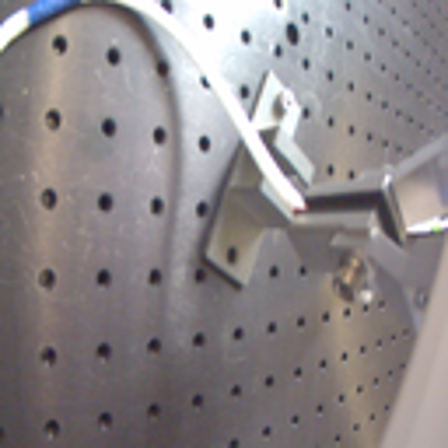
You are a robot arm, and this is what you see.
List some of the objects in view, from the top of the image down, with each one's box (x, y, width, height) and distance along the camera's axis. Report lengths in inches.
1. gray metal bracket: [206, 74, 109, 210]; 7.3 in
2. metal screw: [276, 88, 22, 28]; 7.9 in

